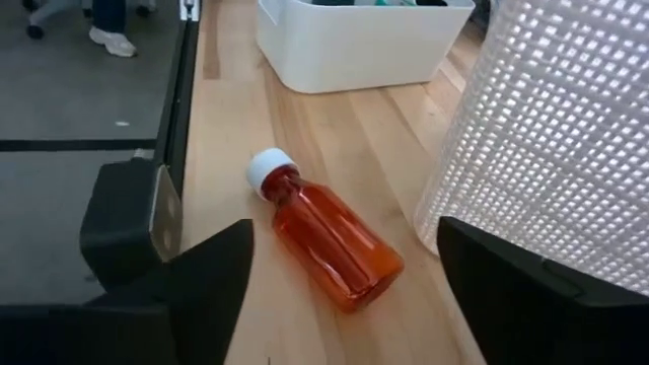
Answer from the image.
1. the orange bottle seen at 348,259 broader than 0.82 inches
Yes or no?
yes
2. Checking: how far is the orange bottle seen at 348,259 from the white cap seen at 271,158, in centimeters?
7.7 centimeters
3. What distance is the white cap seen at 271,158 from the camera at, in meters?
0.201 meters
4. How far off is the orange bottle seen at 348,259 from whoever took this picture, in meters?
0.164 meters
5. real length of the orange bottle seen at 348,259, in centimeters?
10.5 centimeters
